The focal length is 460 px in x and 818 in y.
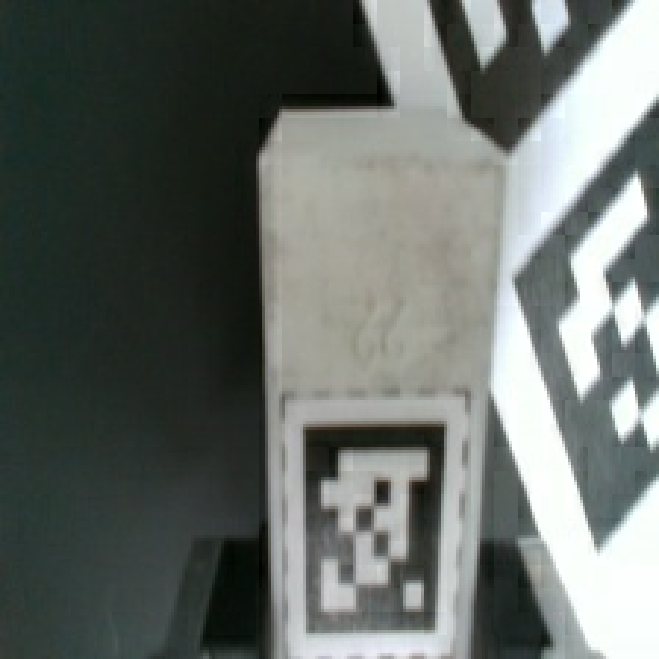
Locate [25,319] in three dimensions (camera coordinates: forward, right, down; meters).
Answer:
(0.090, -0.060, -0.001)

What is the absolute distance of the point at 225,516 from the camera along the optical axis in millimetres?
102

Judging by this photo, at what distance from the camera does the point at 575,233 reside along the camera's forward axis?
103mm

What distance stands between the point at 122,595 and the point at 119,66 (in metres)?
0.06

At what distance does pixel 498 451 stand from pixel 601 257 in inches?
1.31

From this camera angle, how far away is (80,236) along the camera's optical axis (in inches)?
3.52

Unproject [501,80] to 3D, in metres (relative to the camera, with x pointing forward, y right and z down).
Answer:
(0.096, 0.034, -0.028)

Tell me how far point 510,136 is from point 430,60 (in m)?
0.02

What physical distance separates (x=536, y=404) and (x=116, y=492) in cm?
9.4

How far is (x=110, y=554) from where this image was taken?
99 mm

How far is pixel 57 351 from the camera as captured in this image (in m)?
0.09

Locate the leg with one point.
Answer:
[369,295]

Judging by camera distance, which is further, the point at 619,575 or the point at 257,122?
the point at 619,575

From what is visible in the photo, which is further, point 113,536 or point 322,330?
point 113,536

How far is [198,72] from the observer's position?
8.8 centimetres

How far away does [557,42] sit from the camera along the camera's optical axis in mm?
96

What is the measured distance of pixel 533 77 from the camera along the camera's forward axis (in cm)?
9.7
